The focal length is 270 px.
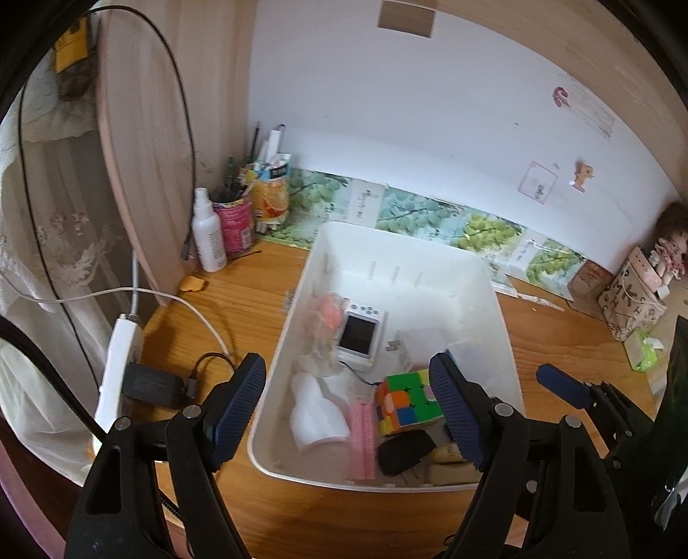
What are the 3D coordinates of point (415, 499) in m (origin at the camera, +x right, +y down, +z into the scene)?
(0.073, 0.219, 0.202)

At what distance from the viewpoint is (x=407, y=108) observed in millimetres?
347

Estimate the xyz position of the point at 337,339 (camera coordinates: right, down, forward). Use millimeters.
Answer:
(-8, 60, 302)

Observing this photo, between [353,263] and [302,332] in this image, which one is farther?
[353,263]

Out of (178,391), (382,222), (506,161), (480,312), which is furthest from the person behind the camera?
(382,222)

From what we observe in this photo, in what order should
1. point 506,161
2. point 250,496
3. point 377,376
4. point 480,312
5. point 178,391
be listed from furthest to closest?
point 506,161
point 480,312
point 377,376
point 178,391
point 250,496

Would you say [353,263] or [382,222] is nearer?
[353,263]

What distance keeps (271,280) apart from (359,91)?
0.336m

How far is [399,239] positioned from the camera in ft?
1.197

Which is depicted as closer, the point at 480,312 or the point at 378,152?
the point at 480,312

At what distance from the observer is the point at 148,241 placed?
0.255 m

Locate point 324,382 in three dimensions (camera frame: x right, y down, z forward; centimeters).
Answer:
(-2.3, 10.8, 28.7)

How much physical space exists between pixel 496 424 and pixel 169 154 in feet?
1.233

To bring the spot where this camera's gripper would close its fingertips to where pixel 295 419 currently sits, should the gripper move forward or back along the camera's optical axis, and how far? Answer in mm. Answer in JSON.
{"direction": "forward", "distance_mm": 102}

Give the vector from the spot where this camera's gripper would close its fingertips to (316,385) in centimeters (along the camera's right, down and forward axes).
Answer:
(-3.0, 6.9, 13.7)

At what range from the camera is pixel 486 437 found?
0.203ft

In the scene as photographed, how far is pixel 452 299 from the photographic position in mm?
410

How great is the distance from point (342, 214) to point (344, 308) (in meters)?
0.243

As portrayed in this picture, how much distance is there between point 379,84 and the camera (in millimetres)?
326

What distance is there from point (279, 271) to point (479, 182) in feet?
1.257

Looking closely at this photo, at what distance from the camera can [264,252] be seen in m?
0.432

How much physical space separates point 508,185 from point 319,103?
1.206 feet

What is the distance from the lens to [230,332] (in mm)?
316

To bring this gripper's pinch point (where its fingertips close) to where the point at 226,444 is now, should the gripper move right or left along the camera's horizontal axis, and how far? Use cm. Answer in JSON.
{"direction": "left", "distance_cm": 3.7}

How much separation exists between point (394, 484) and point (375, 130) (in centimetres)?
48.2

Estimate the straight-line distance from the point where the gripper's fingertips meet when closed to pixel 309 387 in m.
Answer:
0.156

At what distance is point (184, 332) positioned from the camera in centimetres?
30.1
